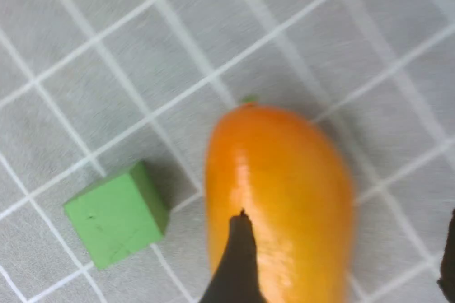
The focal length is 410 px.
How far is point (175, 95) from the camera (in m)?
0.215
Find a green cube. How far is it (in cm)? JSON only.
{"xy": [117, 212], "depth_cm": 18.2}
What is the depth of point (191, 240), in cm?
22.1
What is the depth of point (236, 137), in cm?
16.8
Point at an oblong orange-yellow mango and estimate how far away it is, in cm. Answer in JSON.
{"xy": [277, 194], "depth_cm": 16.0}
